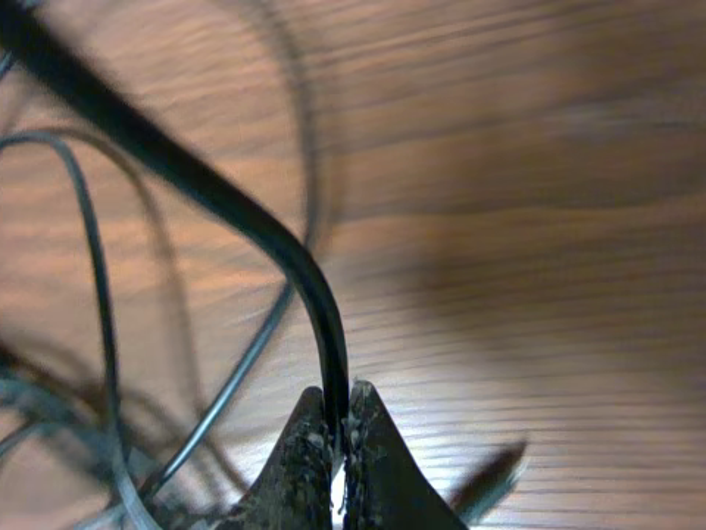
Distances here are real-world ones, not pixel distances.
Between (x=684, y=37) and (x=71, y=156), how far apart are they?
238mm

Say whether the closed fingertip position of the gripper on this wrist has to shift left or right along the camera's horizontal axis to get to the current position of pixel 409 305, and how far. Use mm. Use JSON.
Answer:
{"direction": "right", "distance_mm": 25}

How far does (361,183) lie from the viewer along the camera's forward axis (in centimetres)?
17.7

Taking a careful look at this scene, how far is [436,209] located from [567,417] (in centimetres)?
8.1

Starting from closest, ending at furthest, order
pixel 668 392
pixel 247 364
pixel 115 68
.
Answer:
pixel 668 392 < pixel 247 364 < pixel 115 68

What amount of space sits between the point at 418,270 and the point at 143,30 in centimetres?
15.7

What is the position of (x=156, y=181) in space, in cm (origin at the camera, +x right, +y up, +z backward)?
(-8.1, 3.4, -19.3)

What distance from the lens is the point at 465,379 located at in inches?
6.46

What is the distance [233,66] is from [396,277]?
108mm

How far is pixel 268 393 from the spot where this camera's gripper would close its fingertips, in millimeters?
86

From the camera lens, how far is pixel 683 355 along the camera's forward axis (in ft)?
0.503

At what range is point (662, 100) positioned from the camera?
0.161 m

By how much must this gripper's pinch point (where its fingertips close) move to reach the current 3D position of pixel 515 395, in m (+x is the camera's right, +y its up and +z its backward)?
(0.059, -0.009, -0.066)

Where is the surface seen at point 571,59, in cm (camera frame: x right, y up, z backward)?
(7.5, 7.1, -16.8)

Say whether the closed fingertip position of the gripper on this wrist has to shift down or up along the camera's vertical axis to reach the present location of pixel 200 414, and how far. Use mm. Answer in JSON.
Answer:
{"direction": "down", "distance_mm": 23}

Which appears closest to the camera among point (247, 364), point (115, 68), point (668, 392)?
point (668, 392)

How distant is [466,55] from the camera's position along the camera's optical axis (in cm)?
17.5

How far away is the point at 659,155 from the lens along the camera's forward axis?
160 millimetres

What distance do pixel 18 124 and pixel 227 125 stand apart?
0.105 meters

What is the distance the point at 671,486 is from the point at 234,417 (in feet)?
0.475

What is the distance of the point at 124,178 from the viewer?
196 millimetres

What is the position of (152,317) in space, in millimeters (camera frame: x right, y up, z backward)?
(-81, -21, -188)

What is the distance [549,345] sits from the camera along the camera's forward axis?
0.526ft

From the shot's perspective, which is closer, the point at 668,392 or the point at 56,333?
the point at 668,392

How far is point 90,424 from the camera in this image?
188 mm

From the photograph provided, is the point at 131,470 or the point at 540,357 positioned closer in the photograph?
the point at 540,357
